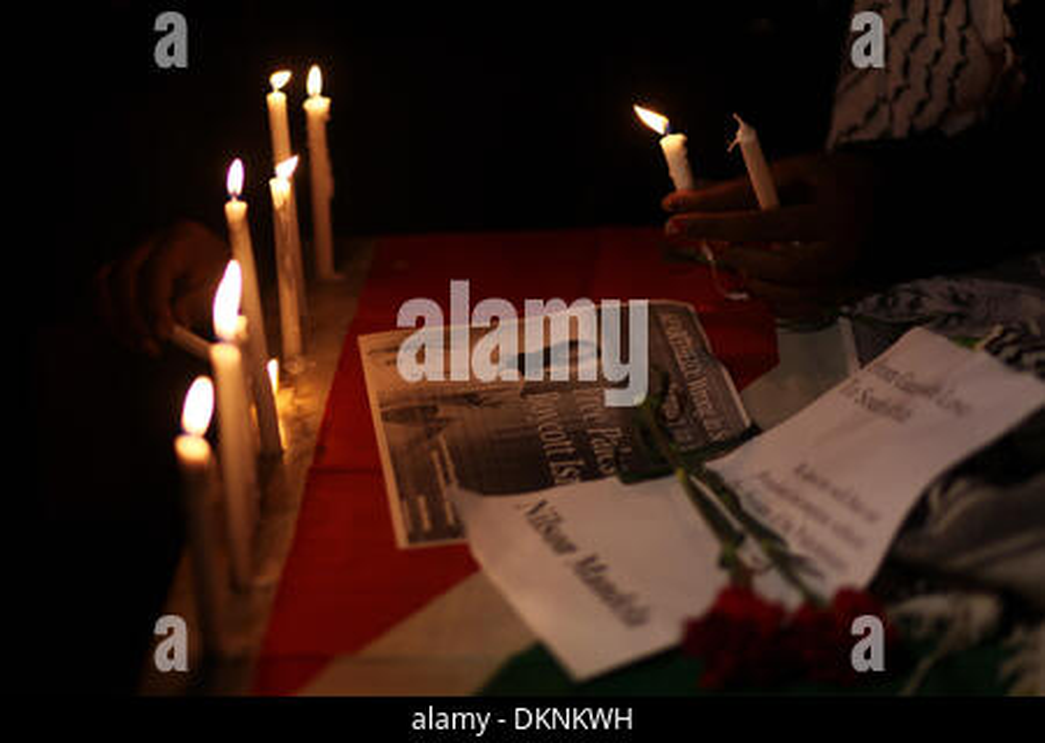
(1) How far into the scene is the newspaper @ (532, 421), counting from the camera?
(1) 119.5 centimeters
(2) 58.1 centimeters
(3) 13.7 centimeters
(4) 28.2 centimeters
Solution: 1
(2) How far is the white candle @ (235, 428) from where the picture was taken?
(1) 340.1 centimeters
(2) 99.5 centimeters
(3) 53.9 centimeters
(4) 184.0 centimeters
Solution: 2
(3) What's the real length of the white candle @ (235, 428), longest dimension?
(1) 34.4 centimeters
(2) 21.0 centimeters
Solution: 2
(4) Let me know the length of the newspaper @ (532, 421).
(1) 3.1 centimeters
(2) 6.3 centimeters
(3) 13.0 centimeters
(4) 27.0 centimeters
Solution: 4
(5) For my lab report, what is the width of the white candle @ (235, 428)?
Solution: 2.1 centimeters
